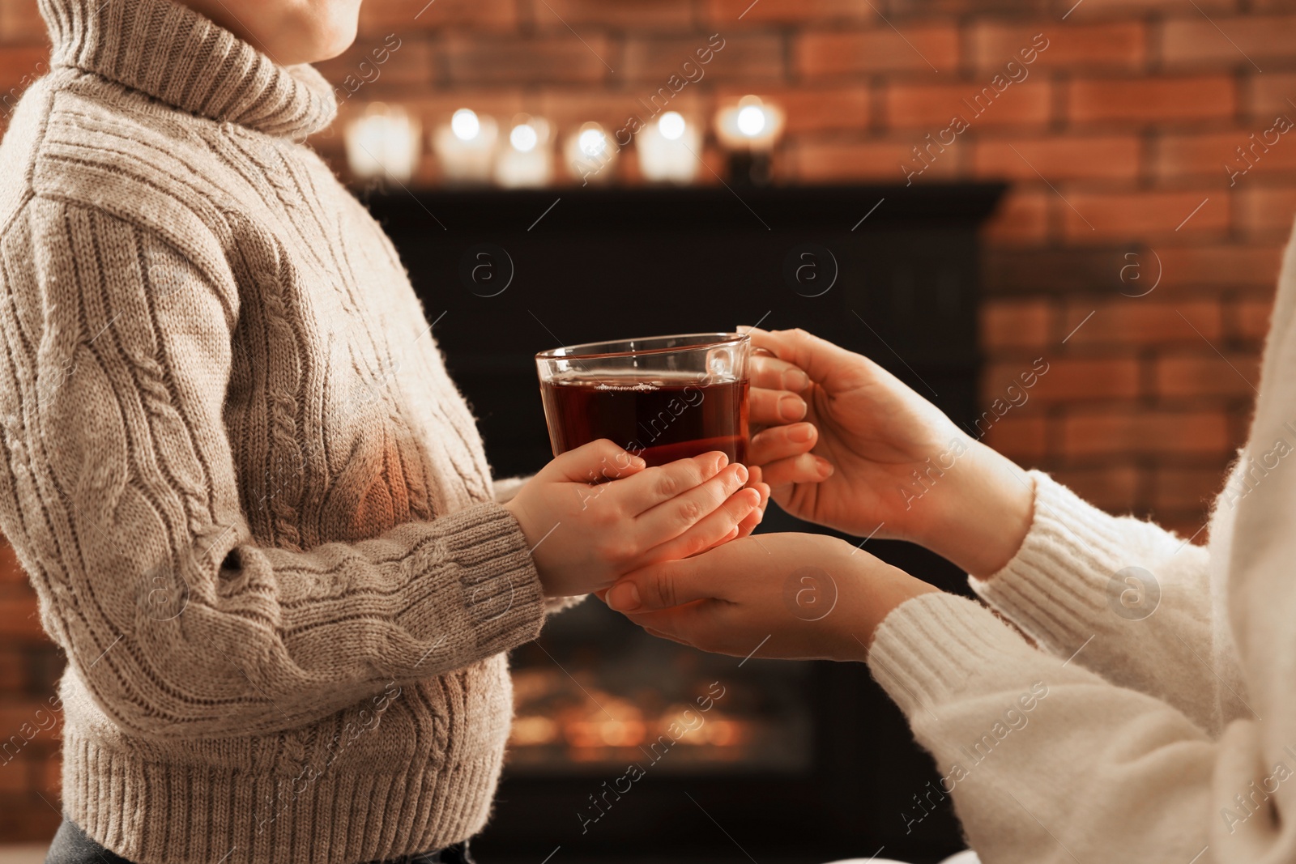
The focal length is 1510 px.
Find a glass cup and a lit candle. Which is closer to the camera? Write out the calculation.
Glass cup: at (650, 395), depth ≈ 66.9 cm
Lit candle: at (749, 138), depth ≈ 140.9 cm
Depths: 66.9 < 140.9
Closer to the camera: glass cup
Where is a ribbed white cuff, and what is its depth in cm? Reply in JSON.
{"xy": [1069, 568], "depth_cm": 80.2}
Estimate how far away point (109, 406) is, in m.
0.62
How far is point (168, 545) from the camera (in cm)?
62.3
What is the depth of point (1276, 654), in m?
0.54
